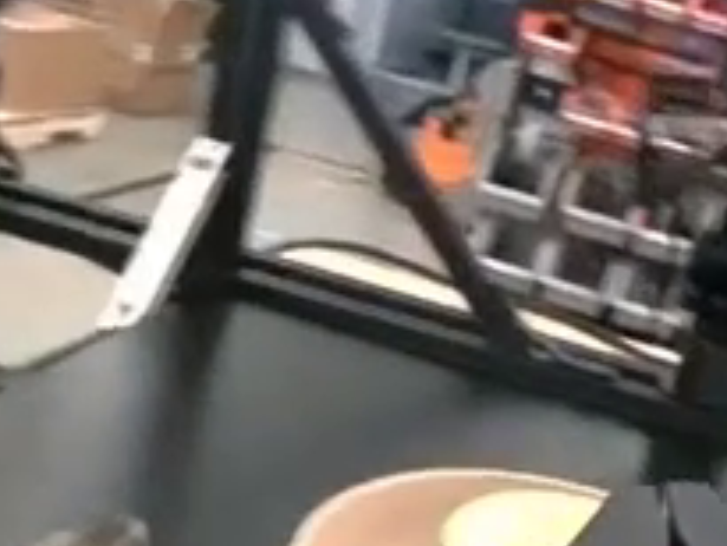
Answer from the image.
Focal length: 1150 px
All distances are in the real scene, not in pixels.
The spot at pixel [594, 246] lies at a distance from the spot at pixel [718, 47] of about 44.6 centimetres.
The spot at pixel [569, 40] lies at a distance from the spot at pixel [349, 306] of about 158.4 centimetres.
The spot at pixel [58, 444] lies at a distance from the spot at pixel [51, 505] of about 5.6 centimetres.
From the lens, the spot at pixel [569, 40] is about 225.0 centimetres away.
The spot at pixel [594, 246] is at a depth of 222.6 centimetres.
